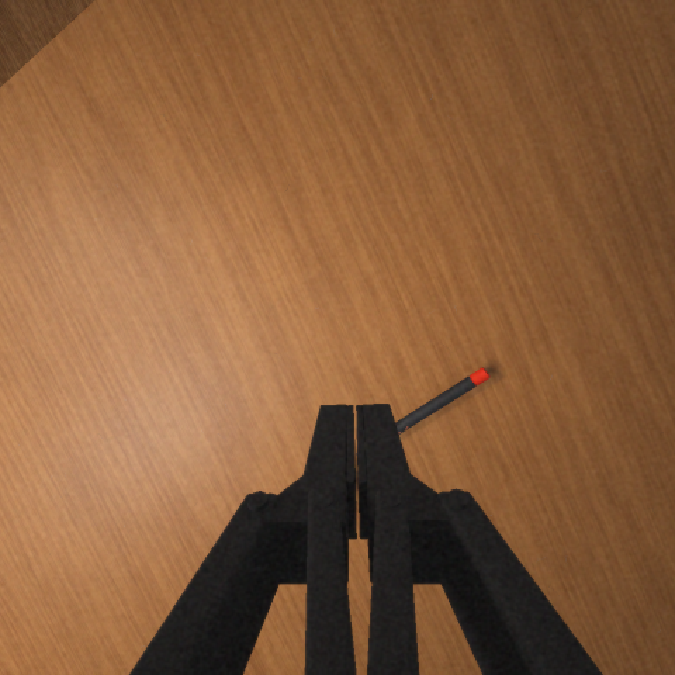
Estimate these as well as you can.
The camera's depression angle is 74°.
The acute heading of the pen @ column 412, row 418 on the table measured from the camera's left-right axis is 38°.
